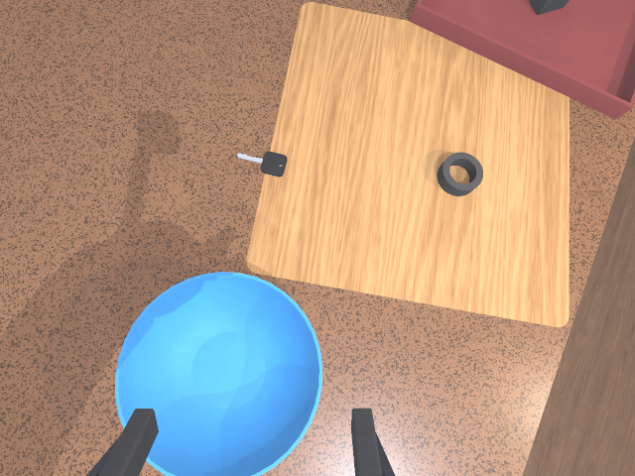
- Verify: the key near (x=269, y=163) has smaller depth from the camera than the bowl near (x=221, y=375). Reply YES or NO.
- NO
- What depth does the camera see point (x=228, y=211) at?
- 46.5 cm
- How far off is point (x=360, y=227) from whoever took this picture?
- 47.3 cm
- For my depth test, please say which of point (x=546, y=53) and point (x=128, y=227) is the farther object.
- Point (x=546, y=53)
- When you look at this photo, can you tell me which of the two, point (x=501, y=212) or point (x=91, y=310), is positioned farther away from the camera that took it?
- Point (x=501, y=212)
